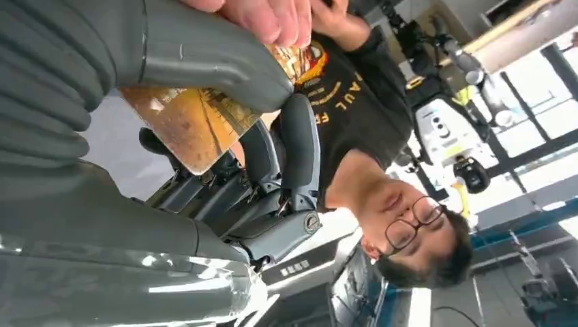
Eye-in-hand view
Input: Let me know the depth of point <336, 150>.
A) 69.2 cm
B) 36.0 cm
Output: A
